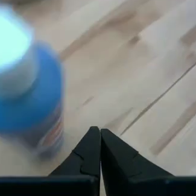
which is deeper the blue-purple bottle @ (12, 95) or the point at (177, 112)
the point at (177, 112)
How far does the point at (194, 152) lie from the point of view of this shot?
23.1 cm
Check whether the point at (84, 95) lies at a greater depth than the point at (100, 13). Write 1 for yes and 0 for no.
0
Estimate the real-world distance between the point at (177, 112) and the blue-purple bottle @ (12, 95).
21.9 cm
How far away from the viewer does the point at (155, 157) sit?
22.2 cm
